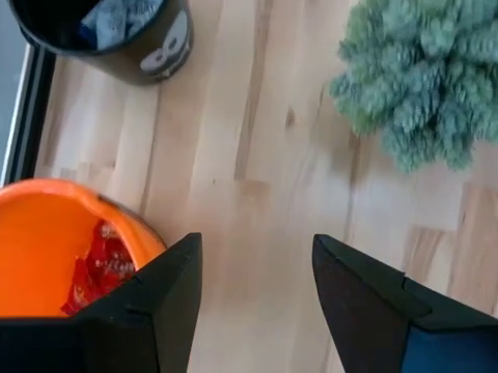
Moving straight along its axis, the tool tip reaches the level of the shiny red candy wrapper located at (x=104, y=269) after eighteen centimetres.
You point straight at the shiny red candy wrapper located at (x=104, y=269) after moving thirteen centimetres left and thirteen centimetres down.
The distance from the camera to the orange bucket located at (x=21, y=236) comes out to twenty-eight centimetres.
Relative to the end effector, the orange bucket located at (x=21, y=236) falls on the left.
